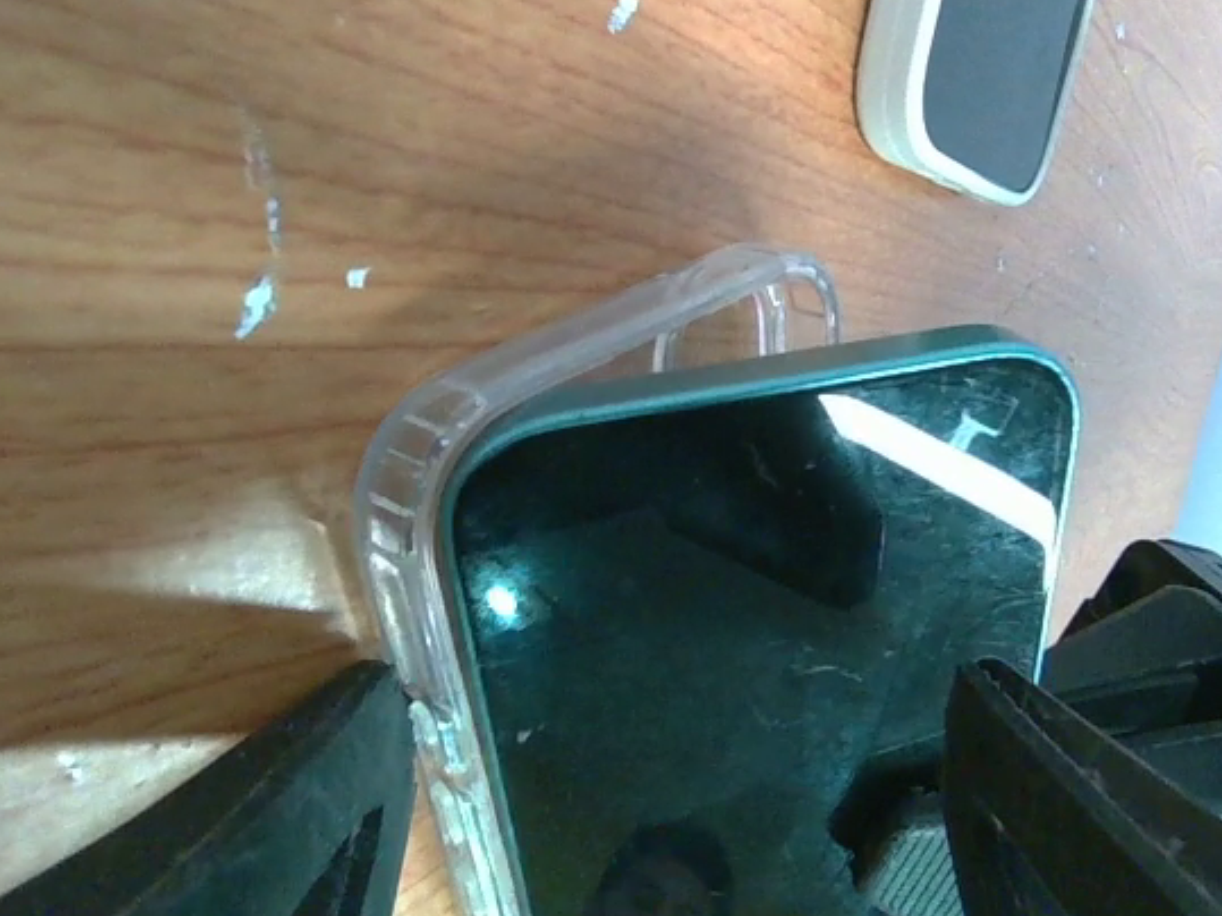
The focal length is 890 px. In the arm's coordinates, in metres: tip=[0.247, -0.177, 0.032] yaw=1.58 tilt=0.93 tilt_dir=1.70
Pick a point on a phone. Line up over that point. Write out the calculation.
Phone: at (728, 574)
Going straight down, the gripper lands at: (674, 714)
Error right in the image ≈ 0.005 m
Error up in the image ≈ 0.015 m
Image right, in the arm's axes = (cos(yaw), sin(yaw)) = (cos(1.58), sin(1.58)) = (-0.009, 1.000)
Image up, in the arm's axes = (-sin(yaw), cos(yaw)) = (-1.000, -0.009)
Move = error right · image right + error up · image up = 0.005 · (-0.009, 1.000) + 0.015 · (-1.000, -0.009) = (-0.015, 0.005) m
Goal = tip + move = (0.247, -0.177) + (-0.015, 0.005) = (0.232, -0.172) m
Length of the move = √((-0.015)² + 0.005²) = 0.016 m
Lined up before the move (within 0.02 m)? 0.016 < 0.02, so yes
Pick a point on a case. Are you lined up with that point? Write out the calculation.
Case: at (744, 302)
Going straight down, the gripper lands at: (674, 714)
Error right in the image ≈ 0.045 m
Error up in the image ≈ 0.034 m
Image right, in the arm's axes = (cos(yaw), sin(yaw)) = (cos(1.58), sin(1.58)) = (-0.009, 1.000)
Image up, in the arm's axes = (-sin(yaw), cos(yaw)) = (-1.000, -0.009)
Move = error right · image right + error up · image up = 0.045 · (-0.009, 1.000) + 0.034 · (-1.000, -0.009) = (-0.034, 0.045) m
Goal = tip + move = (0.247, -0.177) + (-0.034, 0.045) = (0.213, -0.132) m
Length of the move = √((-0.034)² + 0.045²) = 0.056 m
Lined up (within 0.02 m)? 0.056 ≥ 0.02, so no
